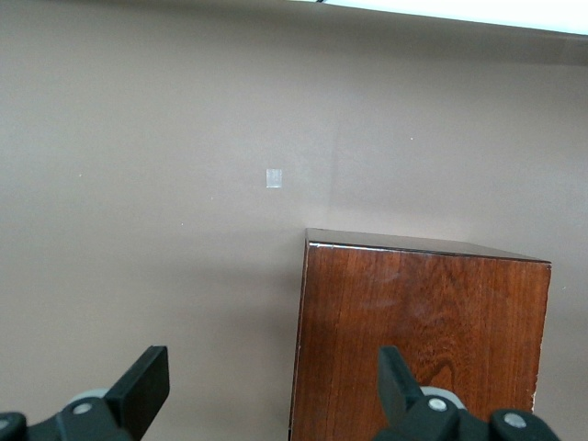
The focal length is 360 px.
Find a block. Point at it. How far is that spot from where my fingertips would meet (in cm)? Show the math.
Where the fingertips would meet: pixel (274, 359), depth ≈ 16.4 cm
Block: pixel (460, 307), depth ≈ 37.3 cm
Ahead = object depth - fingertip depth = 37.3 - 16.4 = 20.9 cm
Right of the fingertips ≈ 18.3 cm
Down from the fingertips ≈ 2.5 cm
Distance = √(ahead² + right² + down²) = √(20.9² + 18.3² + 2.5²) = 27.9 cm
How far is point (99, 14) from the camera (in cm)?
56.0
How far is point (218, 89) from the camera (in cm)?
56.8
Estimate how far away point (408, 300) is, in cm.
37.3
